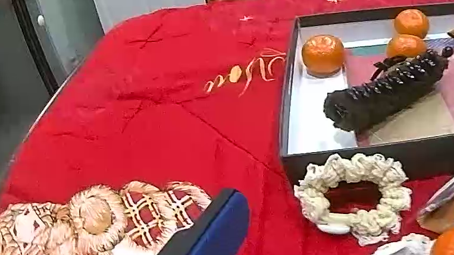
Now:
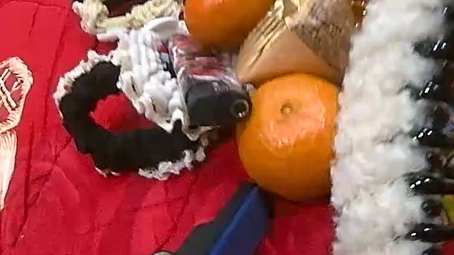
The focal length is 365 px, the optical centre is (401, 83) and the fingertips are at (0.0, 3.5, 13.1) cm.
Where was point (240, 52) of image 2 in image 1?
out of view
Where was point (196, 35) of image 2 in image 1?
out of view
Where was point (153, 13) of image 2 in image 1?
[378, 224]
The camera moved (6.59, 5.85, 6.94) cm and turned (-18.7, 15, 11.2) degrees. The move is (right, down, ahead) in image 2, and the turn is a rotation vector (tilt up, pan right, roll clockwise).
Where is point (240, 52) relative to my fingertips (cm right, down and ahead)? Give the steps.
Match in image 1: out of view, so can't triangulate
Estimated depth ≈ 11.8 cm
Right of the camera ≈ -5.6 cm
Down from the camera ≈ -1.1 cm
From the fingertips = (right, down, depth) - fingertips = (-5.6, -1.1, 11.8) - (0.0, 3.5, 13.1) = (-5.6, -4.6, -1.3) cm
Between the fingers? no
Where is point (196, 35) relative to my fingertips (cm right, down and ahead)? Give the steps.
Match in image 1: out of view, so can't triangulate
Estimated depth ≈ 12.1 cm
Right of the camera ≈ -7.8 cm
Down from the camera ≈ -1.8 cm
From the fingertips = (right, down, depth) - fingertips = (-7.8, -1.8, 12.1) - (0.0, 3.5, 13.1) = (-7.8, -5.3, -1.0) cm
Between the fingers? no
